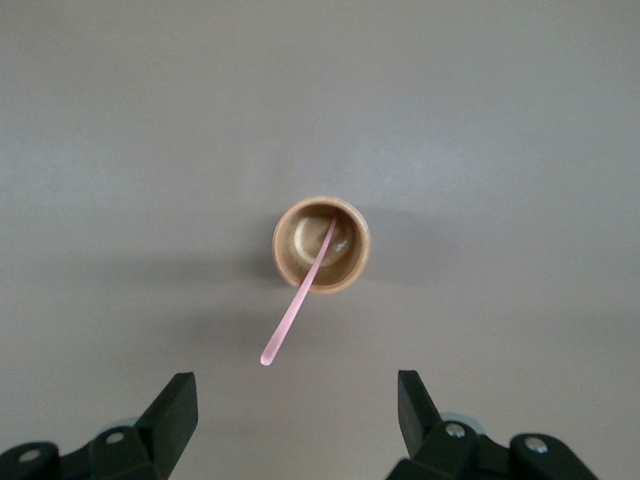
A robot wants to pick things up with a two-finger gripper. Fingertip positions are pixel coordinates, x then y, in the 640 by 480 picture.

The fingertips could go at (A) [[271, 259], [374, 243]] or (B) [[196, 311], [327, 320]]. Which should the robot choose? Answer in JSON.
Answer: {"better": "A", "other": "slips"}

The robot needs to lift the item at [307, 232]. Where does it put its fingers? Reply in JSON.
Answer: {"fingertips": [[269, 263], [375, 254]]}

